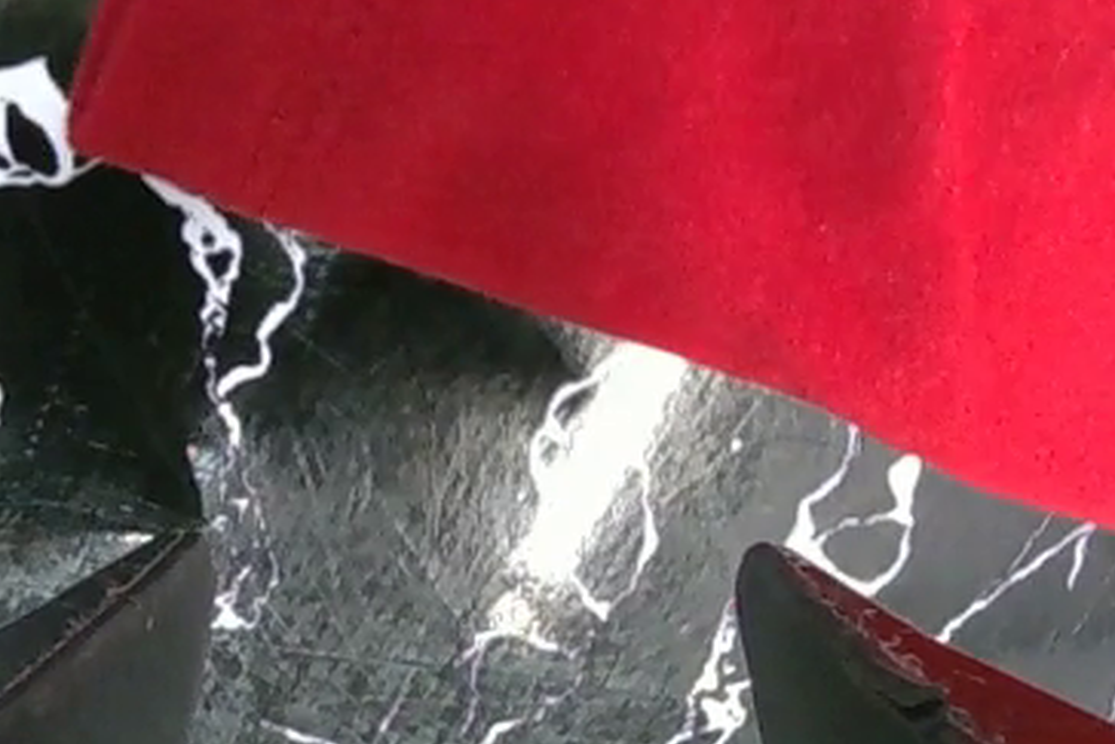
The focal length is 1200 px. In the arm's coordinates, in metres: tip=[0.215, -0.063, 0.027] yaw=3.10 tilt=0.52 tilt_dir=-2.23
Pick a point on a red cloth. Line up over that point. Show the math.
Red cloth: at (957, 62)
Going straight down, the gripper lands at: (430, 504)
Offset right in the image ~ 0.065 m
Offset up in the image ~ 0.059 m
Image right, in the arm's axes = (cos(yaw), sin(yaw)) = (cos(3.10), sin(3.10)) = (-0.999, 0.042)
Image up, in the arm's axes = (-sin(yaw), cos(yaw)) = (-0.042, -0.999)
Move = offset right * image right + offset up * image up = 0.065 * (-0.999, 0.042) + 0.059 * (-0.042, -0.999) = (-0.067, -0.056) m
Goal = tip + move = (0.215, -0.063) + (-0.067, -0.056) = (0.148, -0.119) m
Distance to move = sqrt((-0.067)**2 + (-0.056)**2) = 0.087 m
Already lined up (within 0.02 m)? 0.087 >= 0.02, so no
